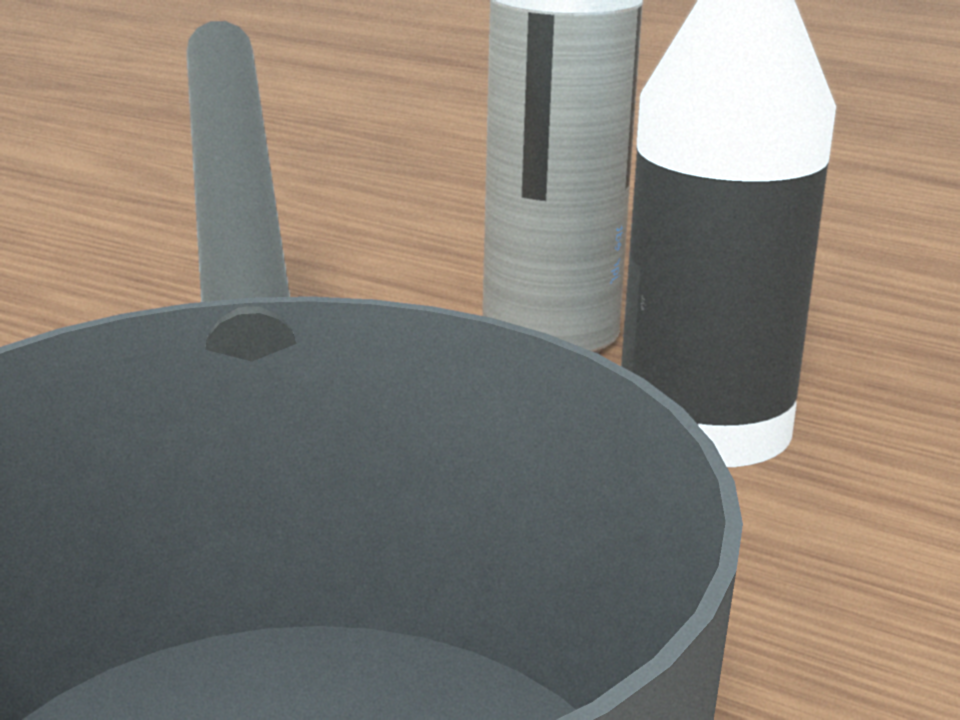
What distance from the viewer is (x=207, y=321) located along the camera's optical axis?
32.8 cm

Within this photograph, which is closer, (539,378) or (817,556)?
(539,378)

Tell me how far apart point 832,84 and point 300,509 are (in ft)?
2.161

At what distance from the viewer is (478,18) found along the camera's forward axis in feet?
3.516

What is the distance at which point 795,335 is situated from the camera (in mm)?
447

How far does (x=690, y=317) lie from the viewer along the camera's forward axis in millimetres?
436

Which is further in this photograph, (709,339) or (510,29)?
(510,29)

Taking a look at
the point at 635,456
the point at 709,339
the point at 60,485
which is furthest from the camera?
the point at 709,339

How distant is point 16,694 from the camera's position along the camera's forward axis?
0.329 metres

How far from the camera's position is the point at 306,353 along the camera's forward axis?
33.6 cm

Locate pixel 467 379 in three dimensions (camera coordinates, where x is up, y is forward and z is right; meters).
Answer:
(-0.005, 0.330, -0.003)

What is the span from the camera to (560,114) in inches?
18.94

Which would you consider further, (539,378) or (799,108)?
(799,108)

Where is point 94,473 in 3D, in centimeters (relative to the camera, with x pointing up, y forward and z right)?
(-2.6, 32.8, -9.0)

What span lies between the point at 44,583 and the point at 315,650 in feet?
0.231

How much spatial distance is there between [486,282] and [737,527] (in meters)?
0.292

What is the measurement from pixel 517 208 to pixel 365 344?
0.178m

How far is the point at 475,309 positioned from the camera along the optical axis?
568mm

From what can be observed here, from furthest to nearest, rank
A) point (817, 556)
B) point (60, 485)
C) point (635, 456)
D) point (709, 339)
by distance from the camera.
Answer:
point (709, 339) → point (817, 556) → point (60, 485) → point (635, 456)

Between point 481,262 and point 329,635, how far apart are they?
10.95 inches

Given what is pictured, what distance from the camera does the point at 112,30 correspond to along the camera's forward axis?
1008 millimetres

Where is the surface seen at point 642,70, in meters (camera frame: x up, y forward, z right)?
(0.192, 0.935, 0.108)

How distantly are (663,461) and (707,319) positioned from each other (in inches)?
6.01
